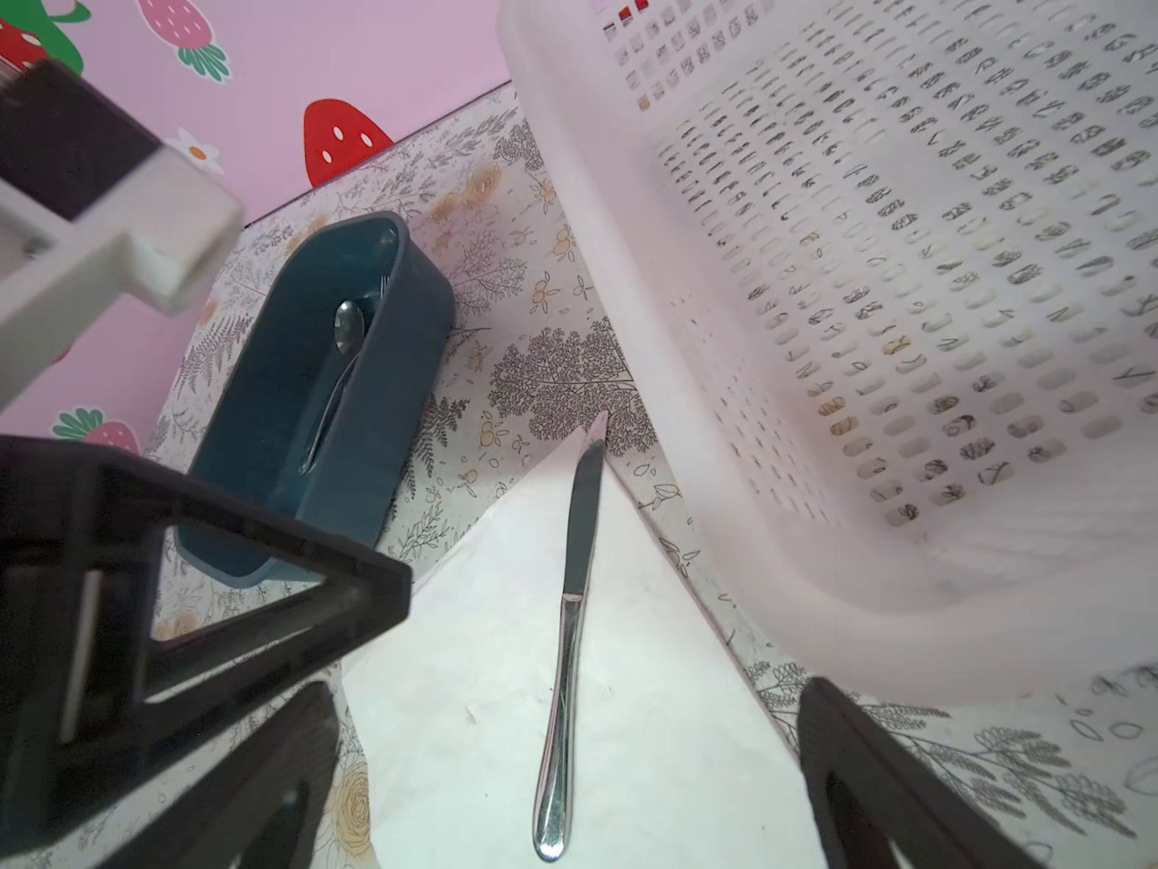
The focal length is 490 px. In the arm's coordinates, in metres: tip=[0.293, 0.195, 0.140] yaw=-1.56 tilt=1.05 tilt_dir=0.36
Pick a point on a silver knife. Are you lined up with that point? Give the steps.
Silver knife: at (576, 595)
Where the gripper would land if lowered vertically: (729, 708)
Offset right in the picture: about -0.066 m
Offset up in the picture: about 0.046 m
Picture right, in the arm's axes = (cos(yaw), sin(yaw)) = (cos(-1.56), sin(-1.56)) = (0.011, -1.000)
Picture up, in the arm's axes = (-sin(yaw), cos(yaw)) = (1.000, 0.011)
Move = offset right * picture right + offset up * picture up = -0.066 * (0.011, -1.000) + 0.046 * (1.000, 0.011) = (0.045, 0.067) m
Goal = tip + move = (0.293, 0.195) + (0.045, 0.067) = (0.338, 0.262) m
Length of the move = sqrt(0.045^2 + 0.067^2) = 0.081 m
Lined up (within 0.02 m)? 0.081 >= 0.02, so no
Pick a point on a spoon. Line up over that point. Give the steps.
Spoon: at (347, 327)
Where the gripper would land if lowered vertically: (729, 708)
Offset right in the picture: about -0.272 m
Offset up in the picture: about 0.269 m
Picture right, in the arm's axes = (cos(yaw), sin(yaw)) = (cos(-1.56), sin(-1.56)) = (0.011, -1.000)
Picture up, in the arm's axes = (-sin(yaw), cos(yaw)) = (1.000, 0.011)
Move = offset right * picture right + offset up * picture up = -0.272 * (0.011, -1.000) + 0.269 * (1.000, 0.011) = (0.266, 0.275) m
Goal = tip + move = (0.293, 0.195) + (0.266, 0.275) = (0.559, 0.470) m
Length of the move = sqrt(0.266^2 + 0.275^2) = 0.383 m
Lined up before the move (within 0.02 m)? 0.383 >= 0.02, so no
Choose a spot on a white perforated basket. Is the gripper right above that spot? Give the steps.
White perforated basket: at (939, 305)
Where the gripper would land if lowered vertically: (729, 708)
Offset right in the picture: about 0.108 m
Offset up in the picture: about 0.136 m
Picture right, in the arm's axes = (cos(yaw), sin(yaw)) = (cos(-1.56), sin(-1.56)) = (0.011, -1.000)
Picture up, in the arm's axes = (-sin(yaw), cos(yaw)) = (1.000, 0.011)
Move = offset right * picture right + offset up * picture up = 0.108 * (0.011, -1.000) + 0.136 * (1.000, 0.011) = (0.137, -0.107) m
Goal = tip + move = (0.293, 0.195) + (0.137, -0.107) = (0.430, 0.088) m
Length of the move = sqrt(0.137^2 + (-0.107)^2) = 0.174 m
Lined up (within 0.02 m)? 0.174 >= 0.02, so no
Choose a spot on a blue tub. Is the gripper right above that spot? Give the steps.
Blue tub: at (405, 343)
Where the gripper would land if lowered vertically: (729, 708)
Offset right in the picture: about -0.164 m
Offset up in the picture: about 0.196 m
Picture right, in the arm's axes = (cos(yaw), sin(yaw)) = (cos(-1.56), sin(-1.56)) = (0.011, -1.000)
Picture up, in the arm's axes = (-sin(yaw), cos(yaw)) = (1.000, 0.011)
Move = offset right * picture right + offset up * picture up = -0.164 * (0.011, -1.000) + 0.196 * (1.000, 0.011) = (0.194, 0.166) m
Goal = tip + move = (0.293, 0.195) + (0.194, 0.166) = (0.487, 0.361) m
Length of the move = sqrt(0.194^2 + 0.166^2) = 0.255 m
Lined up (within 0.02 m)? 0.255 >= 0.02, so no
